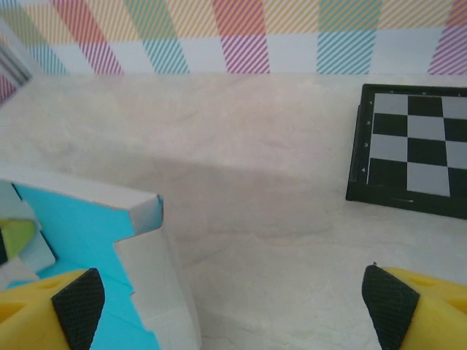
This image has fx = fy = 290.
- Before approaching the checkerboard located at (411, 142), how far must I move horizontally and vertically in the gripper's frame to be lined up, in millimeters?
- right by 217 millimetres, down by 44 millimetres
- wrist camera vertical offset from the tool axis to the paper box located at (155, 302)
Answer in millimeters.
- down by 80 millimetres
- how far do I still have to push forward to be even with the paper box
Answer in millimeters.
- ~59 millimetres
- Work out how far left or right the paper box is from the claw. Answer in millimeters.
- left by 49 millimetres
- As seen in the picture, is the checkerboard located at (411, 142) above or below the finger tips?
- above
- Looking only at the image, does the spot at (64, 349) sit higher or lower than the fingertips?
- lower
